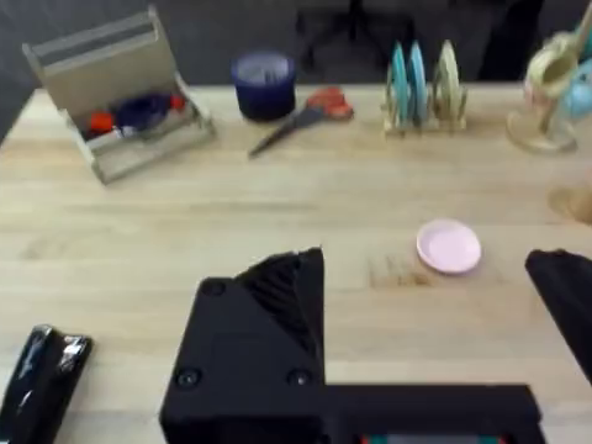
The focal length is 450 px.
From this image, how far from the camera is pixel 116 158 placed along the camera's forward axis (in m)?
0.667

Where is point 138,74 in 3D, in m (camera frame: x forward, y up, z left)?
(0.688, 0.219, 0.233)

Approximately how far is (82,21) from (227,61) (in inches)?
37.65

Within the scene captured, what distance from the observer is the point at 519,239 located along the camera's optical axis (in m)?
0.557

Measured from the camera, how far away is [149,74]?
69.7 cm

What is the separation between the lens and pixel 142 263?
0.570 m

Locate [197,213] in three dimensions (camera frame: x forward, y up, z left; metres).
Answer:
(0.613, 0.011, 0.131)

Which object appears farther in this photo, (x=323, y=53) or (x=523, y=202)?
(x=323, y=53)

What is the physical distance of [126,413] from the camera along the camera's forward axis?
45.9 centimetres

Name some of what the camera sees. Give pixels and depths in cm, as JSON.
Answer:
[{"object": "pink plate", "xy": [448, 247], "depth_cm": 55.1}, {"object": "black stapler", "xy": [40, 382], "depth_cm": 43.5}]

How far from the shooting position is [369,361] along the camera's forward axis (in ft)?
1.553

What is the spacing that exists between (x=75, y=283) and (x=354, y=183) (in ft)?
1.240

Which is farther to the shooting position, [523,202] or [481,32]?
[481,32]

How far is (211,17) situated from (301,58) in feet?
2.200

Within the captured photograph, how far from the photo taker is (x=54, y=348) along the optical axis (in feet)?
1.495

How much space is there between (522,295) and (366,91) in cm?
42.4

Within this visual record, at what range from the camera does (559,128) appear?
669 mm

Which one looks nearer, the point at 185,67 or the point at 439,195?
the point at 439,195
